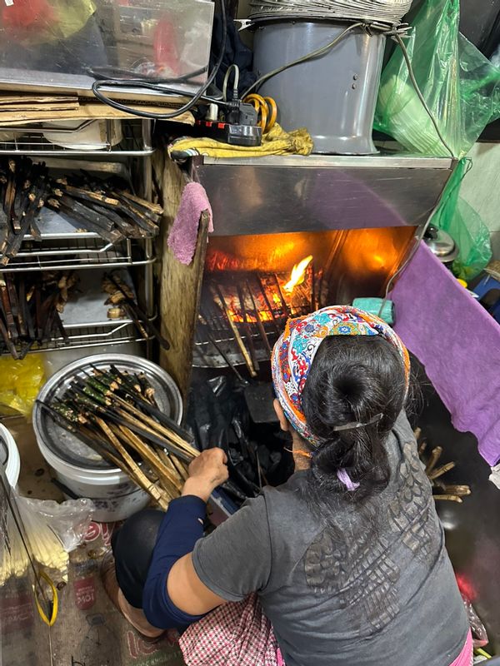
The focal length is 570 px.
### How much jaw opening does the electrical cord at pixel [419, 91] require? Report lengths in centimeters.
1 cm.

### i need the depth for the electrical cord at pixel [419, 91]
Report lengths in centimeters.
151 cm.

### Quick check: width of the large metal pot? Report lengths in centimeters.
33 cm.

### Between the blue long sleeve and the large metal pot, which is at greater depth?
The large metal pot.

